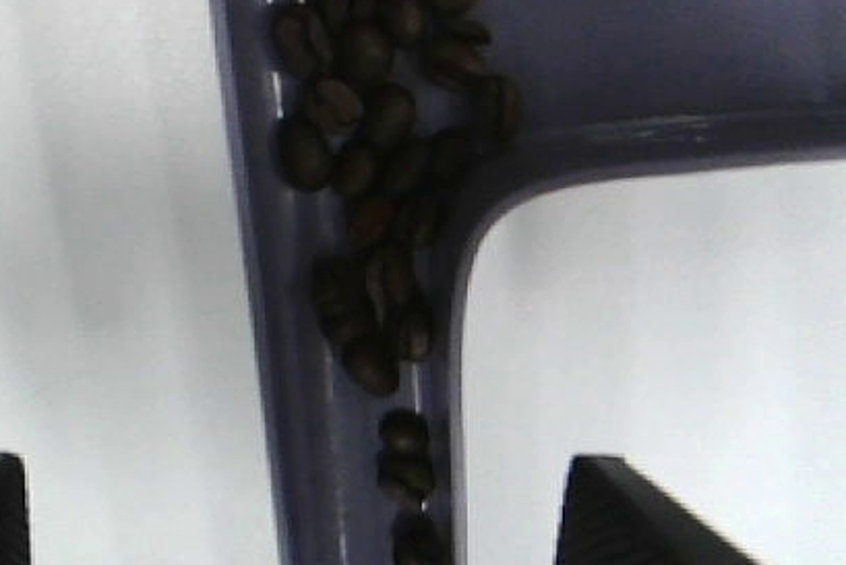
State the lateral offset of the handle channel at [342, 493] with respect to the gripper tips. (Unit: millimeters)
right by 9 mm
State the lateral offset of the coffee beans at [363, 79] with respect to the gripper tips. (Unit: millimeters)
right by 11 mm
